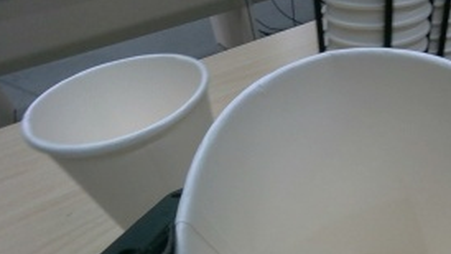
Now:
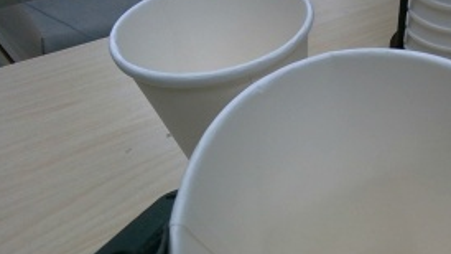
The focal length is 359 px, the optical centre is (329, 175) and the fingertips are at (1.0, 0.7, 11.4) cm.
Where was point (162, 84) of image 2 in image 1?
[81, 155]
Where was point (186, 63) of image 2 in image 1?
[104, 133]
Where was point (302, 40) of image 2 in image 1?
[202, 96]
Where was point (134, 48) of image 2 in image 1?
[51, 127]
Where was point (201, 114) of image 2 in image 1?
[124, 176]
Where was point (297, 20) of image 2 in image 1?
[193, 84]
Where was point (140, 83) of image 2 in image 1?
[58, 158]
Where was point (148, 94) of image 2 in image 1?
[67, 168]
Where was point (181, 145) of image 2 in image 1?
[108, 211]
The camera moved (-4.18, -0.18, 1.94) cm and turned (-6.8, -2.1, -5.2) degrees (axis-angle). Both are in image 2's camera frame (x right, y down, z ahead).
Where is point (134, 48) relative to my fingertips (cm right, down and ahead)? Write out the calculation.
In image 1: (51, 127)
Lens distortion: small
Corrected for the turn = (51, 127) rotated by (6.8, 2.1, 5.2) degrees = (72, 60)
Shift in x = 72 - 134 = -62 px
Pixels from centre = 72 - 329 = -257 px
Depth = (focal length · move right - pixels from centre · move ahead) / shift = (359 · (-4.18) - (-257) · 1.94) / (-62) = (-1500.62 - (-498.58)) / (-62) = -1002.04 / (-62) = 16.2 cm
Right of the camera = (x - centre x) · depth / focal length = (134 - 329) · 16.2 / 359 = -8.8 cm
Down from the camera = (y - centre y) · depth / focal length = (48 - 175) · 16.2 / 359 = -5.7 cm
From the fingertips = (right, down, depth) - fingertips = (-8.8, -5.7, 16.2) - (1.0, 0.7, 11.4) = (-9.8, -6.4, 4.8) cm
Between the fingers? no
